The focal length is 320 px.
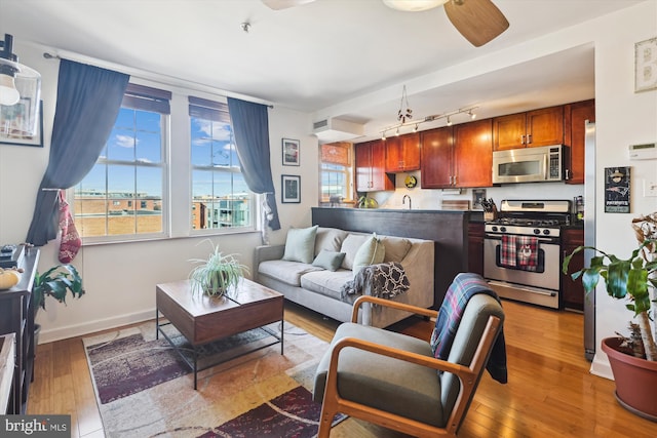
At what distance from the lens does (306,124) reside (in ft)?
15.6

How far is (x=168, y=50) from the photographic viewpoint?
9.12ft

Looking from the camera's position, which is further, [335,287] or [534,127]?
[534,127]

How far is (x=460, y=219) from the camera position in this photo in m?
3.14

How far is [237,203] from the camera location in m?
4.20

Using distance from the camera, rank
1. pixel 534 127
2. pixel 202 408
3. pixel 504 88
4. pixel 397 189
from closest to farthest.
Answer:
pixel 202 408
pixel 504 88
pixel 534 127
pixel 397 189

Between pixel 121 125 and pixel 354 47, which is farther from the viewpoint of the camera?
pixel 121 125

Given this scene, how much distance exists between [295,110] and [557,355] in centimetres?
410

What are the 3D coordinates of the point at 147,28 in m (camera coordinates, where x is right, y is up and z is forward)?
(-1.39, 1.47, 2.43)

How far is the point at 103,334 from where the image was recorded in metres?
3.00

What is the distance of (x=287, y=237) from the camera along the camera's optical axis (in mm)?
4223

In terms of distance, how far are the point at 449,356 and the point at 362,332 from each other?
534 millimetres

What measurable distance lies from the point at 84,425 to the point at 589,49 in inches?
165

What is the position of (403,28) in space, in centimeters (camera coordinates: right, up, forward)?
(58, 146, 242)

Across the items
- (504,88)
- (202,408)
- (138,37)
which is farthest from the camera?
(504,88)

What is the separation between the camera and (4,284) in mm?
1453

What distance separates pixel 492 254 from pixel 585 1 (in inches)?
113

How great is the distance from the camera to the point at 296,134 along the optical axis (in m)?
4.62

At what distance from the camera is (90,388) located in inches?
83.7

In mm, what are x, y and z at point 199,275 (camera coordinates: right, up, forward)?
(-1034, -453, 2543)

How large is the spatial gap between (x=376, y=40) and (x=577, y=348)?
10.2ft

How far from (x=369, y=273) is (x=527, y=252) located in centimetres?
232

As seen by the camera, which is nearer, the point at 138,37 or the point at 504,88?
the point at 138,37
